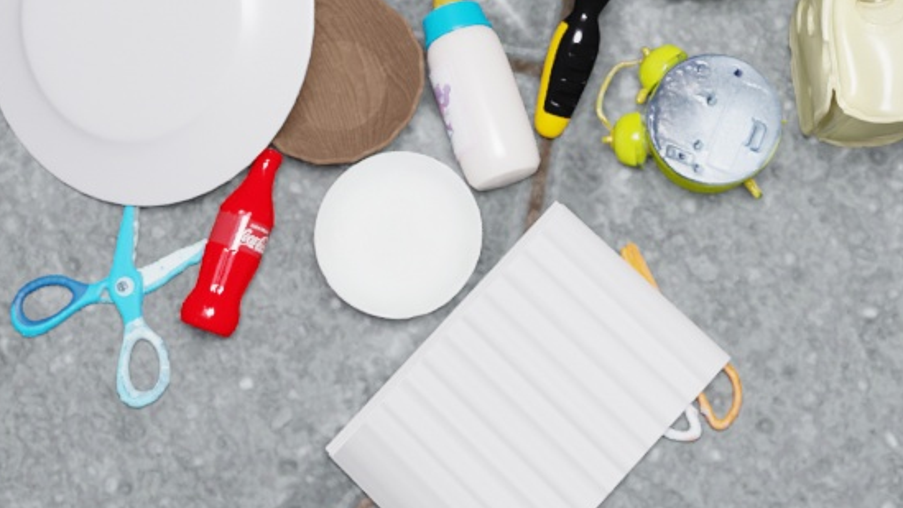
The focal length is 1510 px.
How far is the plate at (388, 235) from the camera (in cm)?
94.7
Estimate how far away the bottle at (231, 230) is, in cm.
94.7
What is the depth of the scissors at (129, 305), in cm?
95.5
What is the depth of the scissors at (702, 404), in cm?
93.0
